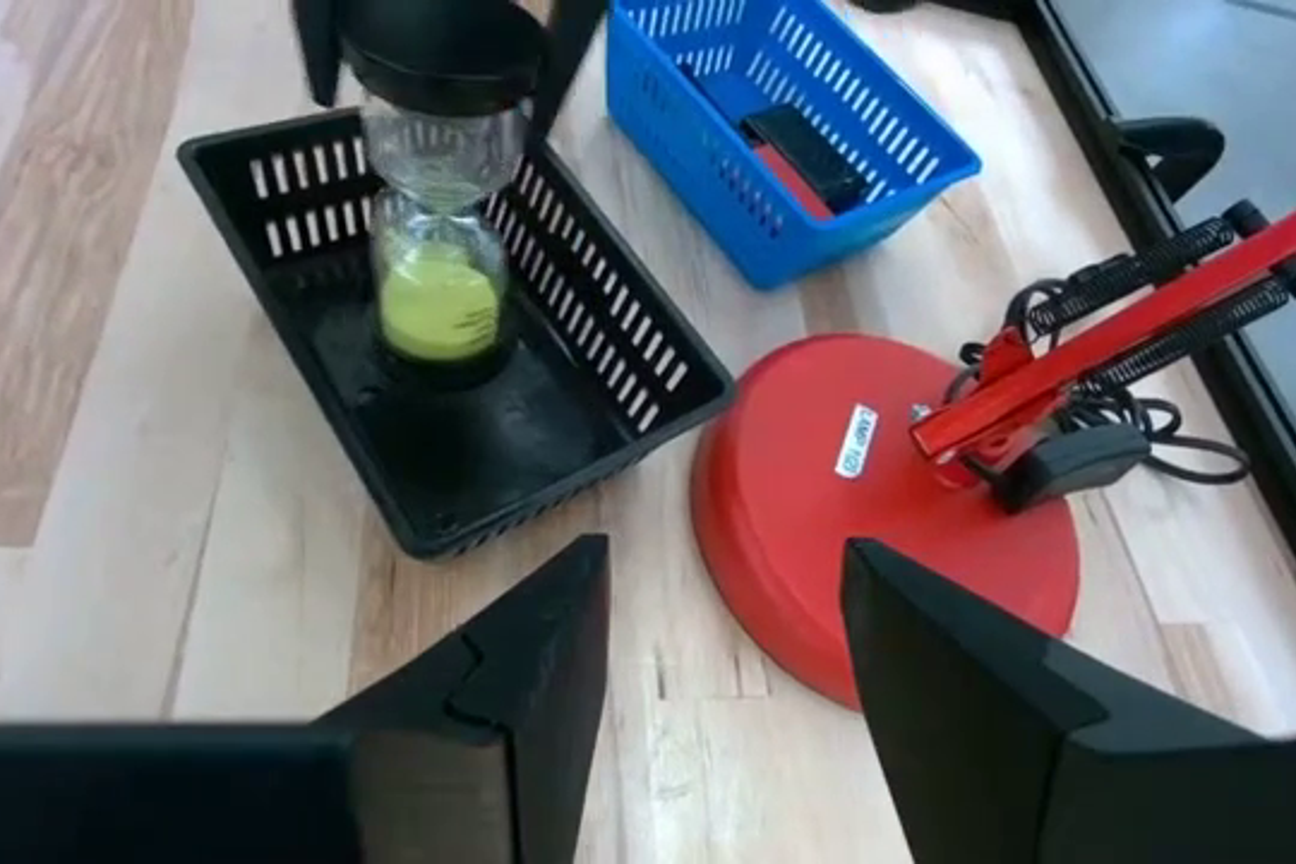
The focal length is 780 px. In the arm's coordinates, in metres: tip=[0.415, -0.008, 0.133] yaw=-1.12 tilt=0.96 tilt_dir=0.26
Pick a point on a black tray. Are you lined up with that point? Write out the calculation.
Black tray: at (603, 325)
Going straight down, the gripper lands at: (557, 763)
Gap right in the picture ≈ 0.001 m
Gap up in the picture ≈ 0.140 m
Picture right, in the arm's axes = (cos(yaw), sin(yaw)) = (cos(-1.12), sin(-1.12)) = (0.436, -0.900)
Picture up, in the arm's axes = (-sin(yaw), cos(yaw)) = (0.900, 0.436)
Move = gap right · picture right + gap up · picture up = 0.001 · (0.436, -0.900) + 0.140 · (0.900, 0.436) = (0.126, 0.060) m
New position = tip + move = (0.415, -0.008) + (0.126, 0.060) = (0.541, 0.052) m
Length of the move = √(0.126² + 0.060²) = 0.140 m
Lined up (within 0.02 m)? 0.140 ≥ 0.02, so no
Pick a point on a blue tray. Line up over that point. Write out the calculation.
Blue tray: at (714, 174)
Going straight down, the gripper lands at: (557, 763)
Gap right in the picture ≈ 0.044 m
Gap up in the picture ≈ 0.229 m
Picture right, in the arm's axes = (cos(yaw), sin(yaw)) = (cos(-1.12), sin(-1.12)) = (0.436, -0.900)
Picture up, in the arm's axes = (-sin(yaw), cos(yaw)) = (0.900, 0.436)
Move = gap right · picture right + gap up · picture up = 0.044 · (0.436, -0.900) + 0.229 · (0.900, 0.436) = (0.225, 0.060) m
New position = tip + move = (0.415, -0.008) + (0.225, 0.060) = (0.640, 0.052) m
Length of the move = √(0.225² + 0.060²) = 0.233 m
Lined up before the move (within 0.02 m)? 0.233 ≥ 0.02, so no
